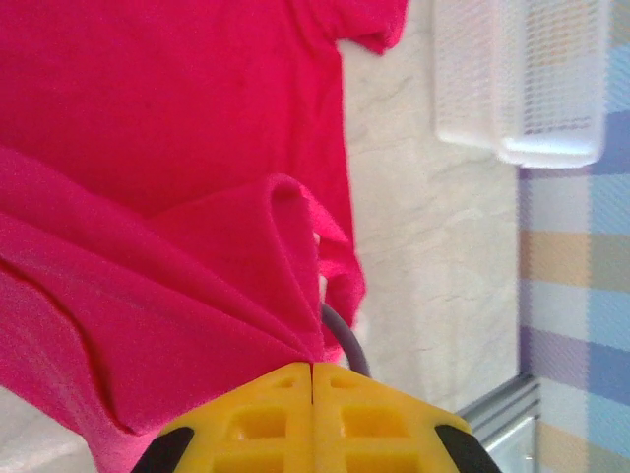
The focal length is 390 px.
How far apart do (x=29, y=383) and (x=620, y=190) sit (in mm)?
716

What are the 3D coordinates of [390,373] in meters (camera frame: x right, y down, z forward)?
(0.099, 0.167, 0.472)

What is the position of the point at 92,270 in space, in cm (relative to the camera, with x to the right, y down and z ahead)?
(-11.7, 1.8, 20.7)

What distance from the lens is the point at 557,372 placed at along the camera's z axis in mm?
656

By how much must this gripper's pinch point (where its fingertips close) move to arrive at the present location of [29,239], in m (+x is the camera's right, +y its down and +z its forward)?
(-0.157, -0.034, 0.120)

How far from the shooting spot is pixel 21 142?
25.4 centimetres

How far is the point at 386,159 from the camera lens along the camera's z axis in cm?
44.4

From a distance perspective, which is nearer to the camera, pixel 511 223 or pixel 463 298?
pixel 463 298

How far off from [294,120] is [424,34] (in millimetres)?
226

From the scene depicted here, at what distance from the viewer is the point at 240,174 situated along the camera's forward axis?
34.2 centimetres

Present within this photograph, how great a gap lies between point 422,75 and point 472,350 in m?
0.391

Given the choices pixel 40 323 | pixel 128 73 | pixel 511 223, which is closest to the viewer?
pixel 40 323

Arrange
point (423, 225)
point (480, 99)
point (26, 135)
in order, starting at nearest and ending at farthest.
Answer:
point (26, 135)
point (480, 99)
point (423, 225)

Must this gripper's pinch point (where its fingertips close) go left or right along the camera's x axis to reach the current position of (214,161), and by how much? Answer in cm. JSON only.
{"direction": "left", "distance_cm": 8.2}

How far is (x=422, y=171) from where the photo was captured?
48.1cm

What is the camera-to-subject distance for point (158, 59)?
0.298 meters

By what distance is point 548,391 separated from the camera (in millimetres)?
673

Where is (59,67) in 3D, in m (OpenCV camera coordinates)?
(-0.172, -0.117, 0.263)

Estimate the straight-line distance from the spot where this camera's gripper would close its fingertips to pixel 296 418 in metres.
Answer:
0.028

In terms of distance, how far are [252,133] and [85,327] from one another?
208 millimetres

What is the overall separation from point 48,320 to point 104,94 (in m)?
0.164

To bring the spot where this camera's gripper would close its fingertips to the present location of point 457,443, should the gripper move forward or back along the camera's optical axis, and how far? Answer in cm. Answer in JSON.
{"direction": "back", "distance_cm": 3.5}

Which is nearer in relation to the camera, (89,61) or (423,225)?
(89,61)

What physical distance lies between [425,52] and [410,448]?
500mm

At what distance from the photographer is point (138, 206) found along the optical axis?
0.976ft

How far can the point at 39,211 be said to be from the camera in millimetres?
221
